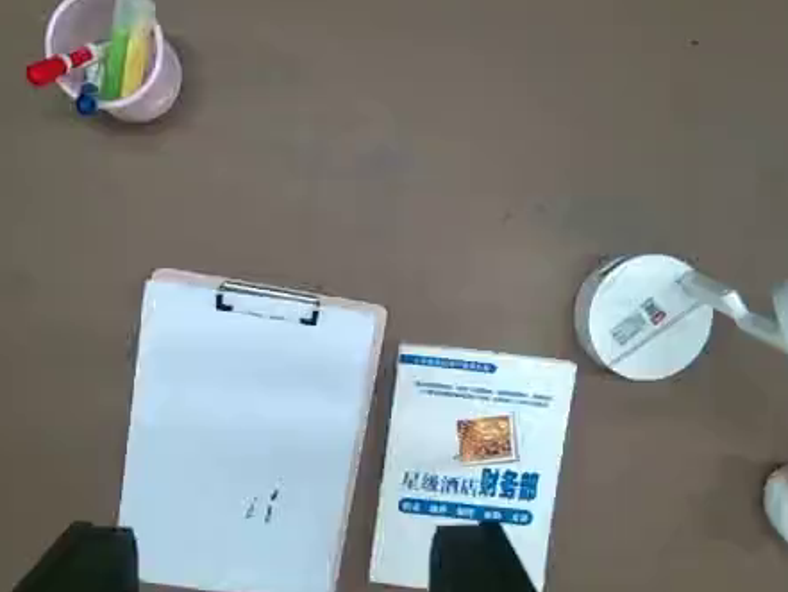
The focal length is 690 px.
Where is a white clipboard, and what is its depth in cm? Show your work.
Position in the image: (252, 383)
Endpoints: (217, 591), (268, 286)
Span in pixels = sqrt((268 - 217)^2 + (591 - 286)^2) = 309 px
Real span ≈ 30.9 cm
Depth = focal length * real span / span in pixels = 690 * 30.9 / 309 = 69.0 cm
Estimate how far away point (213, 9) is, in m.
0.616
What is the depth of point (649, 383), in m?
0.676
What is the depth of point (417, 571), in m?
0.682
